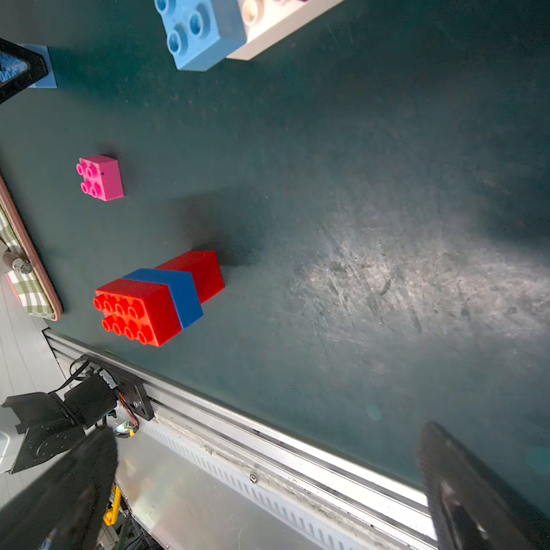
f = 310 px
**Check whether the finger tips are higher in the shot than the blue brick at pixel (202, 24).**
No.

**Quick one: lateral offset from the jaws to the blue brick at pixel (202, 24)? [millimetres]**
25 millimetres left, more or less.

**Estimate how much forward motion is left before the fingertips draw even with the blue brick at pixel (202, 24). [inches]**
3.9 inches forward.

